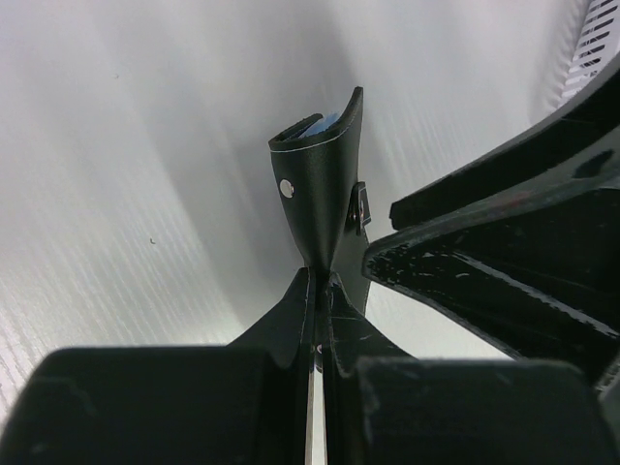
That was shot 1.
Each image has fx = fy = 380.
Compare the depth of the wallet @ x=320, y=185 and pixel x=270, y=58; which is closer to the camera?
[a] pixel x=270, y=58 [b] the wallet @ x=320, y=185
b
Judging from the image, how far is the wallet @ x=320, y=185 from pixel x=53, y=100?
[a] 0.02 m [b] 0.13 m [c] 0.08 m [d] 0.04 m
b
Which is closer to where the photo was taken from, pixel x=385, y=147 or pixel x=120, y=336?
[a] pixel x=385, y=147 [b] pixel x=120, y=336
b
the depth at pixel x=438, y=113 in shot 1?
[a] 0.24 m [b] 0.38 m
a
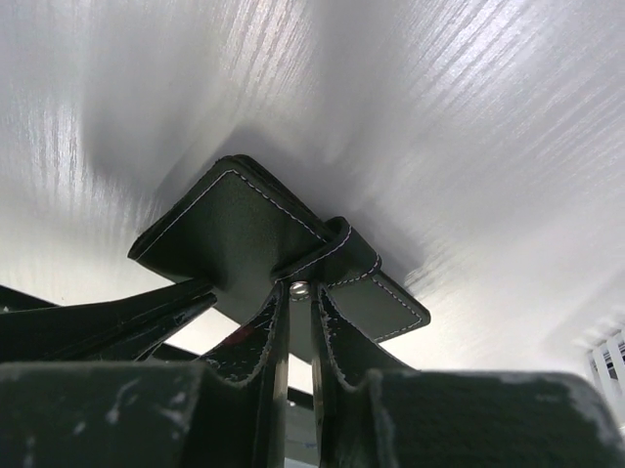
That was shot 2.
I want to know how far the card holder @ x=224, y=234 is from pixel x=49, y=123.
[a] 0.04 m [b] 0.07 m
b
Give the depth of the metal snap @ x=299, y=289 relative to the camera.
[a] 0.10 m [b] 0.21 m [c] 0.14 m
c
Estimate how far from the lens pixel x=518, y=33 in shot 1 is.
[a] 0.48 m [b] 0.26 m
b
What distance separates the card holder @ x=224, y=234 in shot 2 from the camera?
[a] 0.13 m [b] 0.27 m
a
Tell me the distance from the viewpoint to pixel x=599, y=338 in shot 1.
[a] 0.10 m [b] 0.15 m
a
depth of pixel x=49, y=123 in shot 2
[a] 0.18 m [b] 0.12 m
b
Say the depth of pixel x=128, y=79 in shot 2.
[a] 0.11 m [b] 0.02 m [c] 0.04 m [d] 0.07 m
a
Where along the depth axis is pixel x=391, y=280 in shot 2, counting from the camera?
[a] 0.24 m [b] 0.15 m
b
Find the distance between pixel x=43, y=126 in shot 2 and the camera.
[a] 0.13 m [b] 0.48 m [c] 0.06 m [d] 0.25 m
a
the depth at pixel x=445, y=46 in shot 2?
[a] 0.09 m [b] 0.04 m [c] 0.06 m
a
